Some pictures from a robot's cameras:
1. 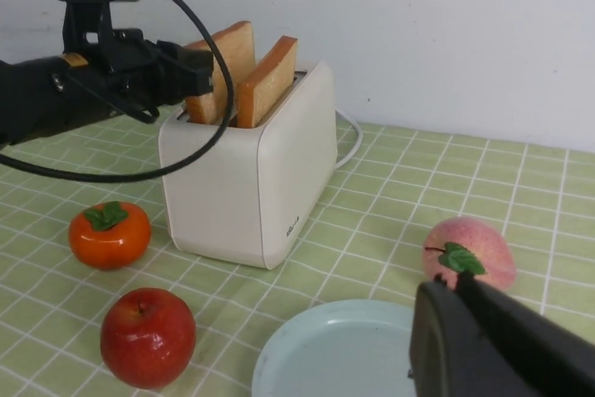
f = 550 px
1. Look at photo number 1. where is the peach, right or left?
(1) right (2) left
1
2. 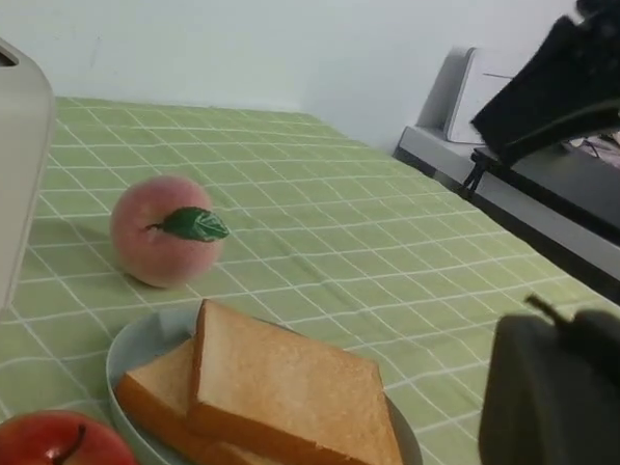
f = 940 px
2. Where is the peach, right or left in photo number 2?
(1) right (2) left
2
